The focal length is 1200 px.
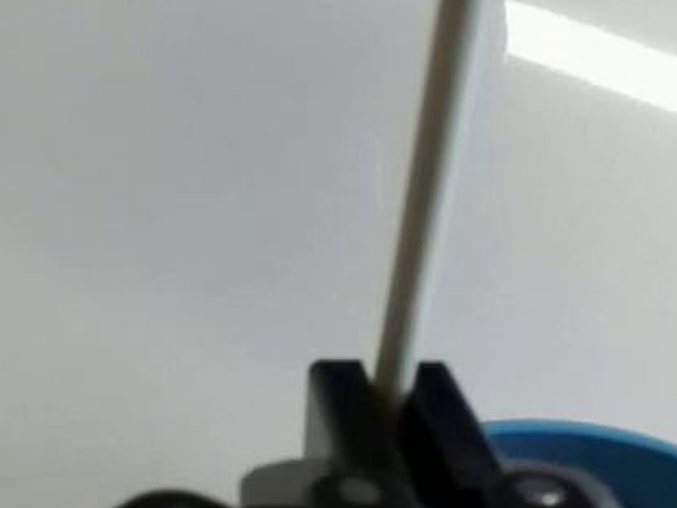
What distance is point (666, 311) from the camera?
1.092ft

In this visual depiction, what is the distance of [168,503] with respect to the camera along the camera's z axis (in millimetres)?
121

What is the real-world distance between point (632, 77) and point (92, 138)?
0.150 meters

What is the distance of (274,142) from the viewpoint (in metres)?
0.331

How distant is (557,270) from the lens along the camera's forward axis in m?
0.332

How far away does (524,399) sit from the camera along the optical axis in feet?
1.053

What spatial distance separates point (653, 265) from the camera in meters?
0.336

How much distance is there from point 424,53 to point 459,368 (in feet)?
0.293

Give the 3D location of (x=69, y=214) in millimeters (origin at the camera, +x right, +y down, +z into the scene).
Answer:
(-72, -11, 317)

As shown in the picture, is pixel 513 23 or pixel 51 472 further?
pixel 513 23

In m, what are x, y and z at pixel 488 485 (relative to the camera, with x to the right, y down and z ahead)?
(0.017, 0.026, 0.137)

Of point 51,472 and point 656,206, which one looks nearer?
point 51,472

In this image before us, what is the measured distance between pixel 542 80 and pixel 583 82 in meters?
0.011

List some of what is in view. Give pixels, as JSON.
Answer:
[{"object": "chopstick", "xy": [452, 57]}]

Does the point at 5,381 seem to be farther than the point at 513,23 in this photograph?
No

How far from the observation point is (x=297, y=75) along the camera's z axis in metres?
0.338

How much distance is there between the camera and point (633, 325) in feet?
1.085

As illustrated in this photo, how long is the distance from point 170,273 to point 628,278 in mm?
122
